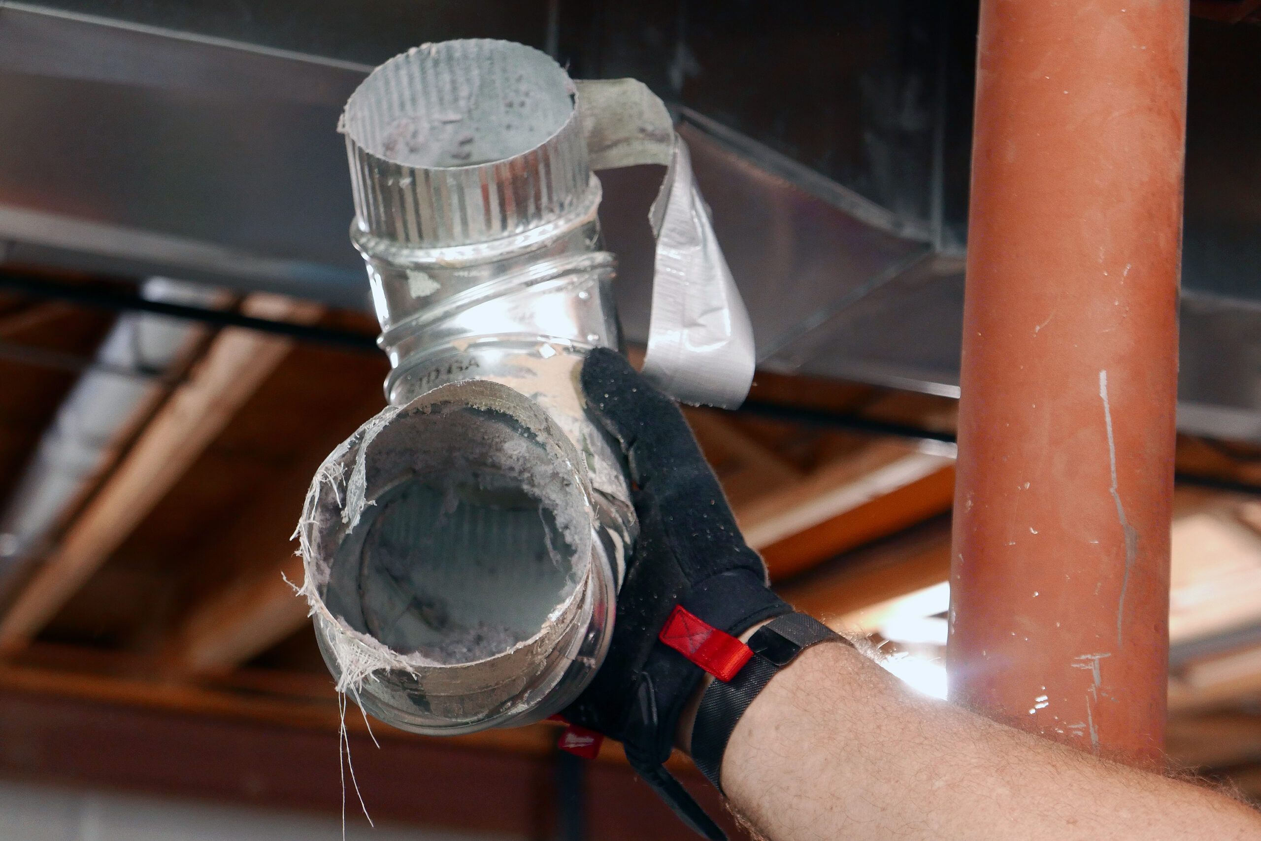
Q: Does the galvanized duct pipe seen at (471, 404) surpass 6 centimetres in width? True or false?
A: True.
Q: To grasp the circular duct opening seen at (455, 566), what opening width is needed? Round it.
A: Around 10 centimetres.
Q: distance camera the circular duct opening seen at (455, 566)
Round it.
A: Around 76 centimetres.
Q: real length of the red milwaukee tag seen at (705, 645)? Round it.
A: Around 3 centimetres.
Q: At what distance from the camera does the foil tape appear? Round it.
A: Around 81 centimetres.
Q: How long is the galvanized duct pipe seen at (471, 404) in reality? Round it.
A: Around 27 centimetres.
